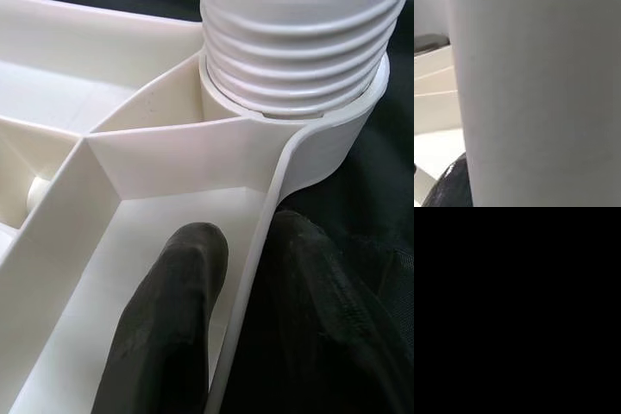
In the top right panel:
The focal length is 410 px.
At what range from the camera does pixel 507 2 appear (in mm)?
52

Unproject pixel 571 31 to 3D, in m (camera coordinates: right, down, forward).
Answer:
(0.007, -0.009, 0.050)

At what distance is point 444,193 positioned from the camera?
6.8 cm

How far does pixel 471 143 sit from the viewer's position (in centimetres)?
5.8

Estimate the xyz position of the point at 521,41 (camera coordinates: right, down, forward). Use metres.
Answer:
(0.001, -0.008, 0.053)

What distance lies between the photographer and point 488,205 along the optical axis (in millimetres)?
56

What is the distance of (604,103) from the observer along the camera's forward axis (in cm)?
5.2

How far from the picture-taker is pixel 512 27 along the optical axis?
0.053 m

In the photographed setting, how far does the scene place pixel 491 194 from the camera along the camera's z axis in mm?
55

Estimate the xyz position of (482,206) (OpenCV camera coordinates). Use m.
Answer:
(-0.005, 0.014, 0.057)

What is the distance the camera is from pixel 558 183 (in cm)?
5.3

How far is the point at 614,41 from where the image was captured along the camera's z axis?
49mm
